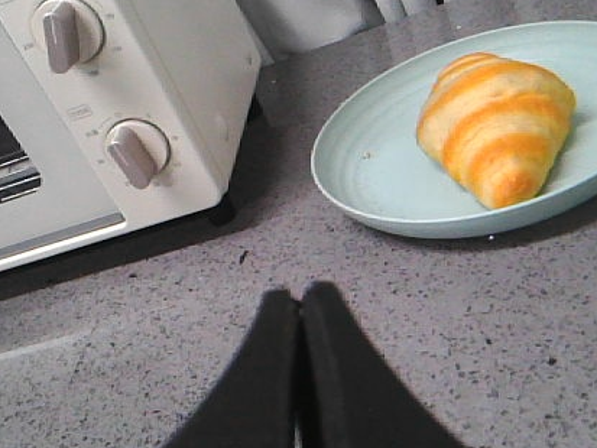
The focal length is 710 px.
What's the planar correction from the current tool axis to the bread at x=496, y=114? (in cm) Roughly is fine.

Right 10 cm, then down 4 cm.

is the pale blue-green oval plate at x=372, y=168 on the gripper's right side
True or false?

True.

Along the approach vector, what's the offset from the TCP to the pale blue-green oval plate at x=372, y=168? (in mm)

Roughly 299 mm.

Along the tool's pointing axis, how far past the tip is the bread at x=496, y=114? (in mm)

Roughly 236 mm.

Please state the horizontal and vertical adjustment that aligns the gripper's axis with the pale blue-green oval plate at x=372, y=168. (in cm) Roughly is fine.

Right 4 cm, then down 9 cm.

